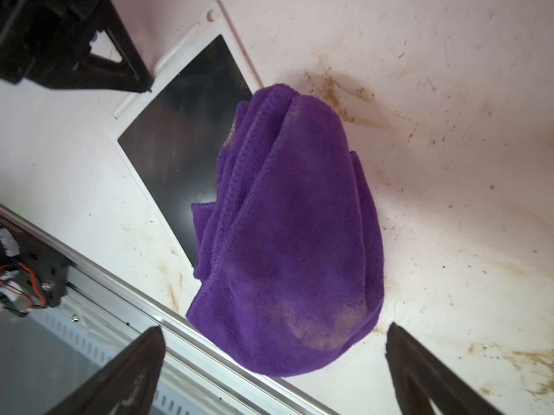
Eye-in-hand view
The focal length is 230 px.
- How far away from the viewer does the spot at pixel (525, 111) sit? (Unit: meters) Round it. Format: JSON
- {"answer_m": 0.15}
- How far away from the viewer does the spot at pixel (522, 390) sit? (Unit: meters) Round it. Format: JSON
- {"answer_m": 0.18}
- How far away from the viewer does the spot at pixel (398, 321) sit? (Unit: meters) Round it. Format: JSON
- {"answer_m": 0.20}
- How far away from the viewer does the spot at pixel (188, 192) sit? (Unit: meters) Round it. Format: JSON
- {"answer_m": 0.23}
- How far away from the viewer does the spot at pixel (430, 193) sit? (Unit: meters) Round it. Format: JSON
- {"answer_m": 0.17}
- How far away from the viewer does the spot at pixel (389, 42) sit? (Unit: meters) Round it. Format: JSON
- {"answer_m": 0.16}
